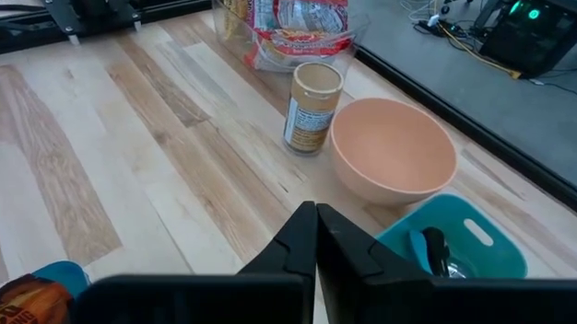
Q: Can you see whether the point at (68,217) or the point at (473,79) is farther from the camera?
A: the point at (473,79)
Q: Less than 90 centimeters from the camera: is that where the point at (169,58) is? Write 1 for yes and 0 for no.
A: 1
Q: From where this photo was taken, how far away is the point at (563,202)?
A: 41.8 centimeters
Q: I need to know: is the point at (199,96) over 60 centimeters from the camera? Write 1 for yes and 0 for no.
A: 0
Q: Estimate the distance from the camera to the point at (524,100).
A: 214.7 centimeters
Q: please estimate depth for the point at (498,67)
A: 241.1 centimeters
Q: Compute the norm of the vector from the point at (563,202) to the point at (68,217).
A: 63.0 centimeters
